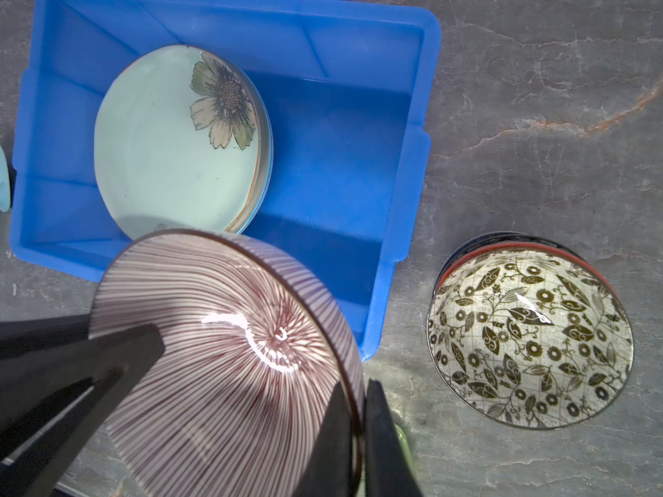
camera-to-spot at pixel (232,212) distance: 28.7 cm
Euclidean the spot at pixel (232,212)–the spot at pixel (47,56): 21.5 cm
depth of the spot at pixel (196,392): 14.0 cm
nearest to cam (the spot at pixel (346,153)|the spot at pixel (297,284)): The spot at pixel (297,284)
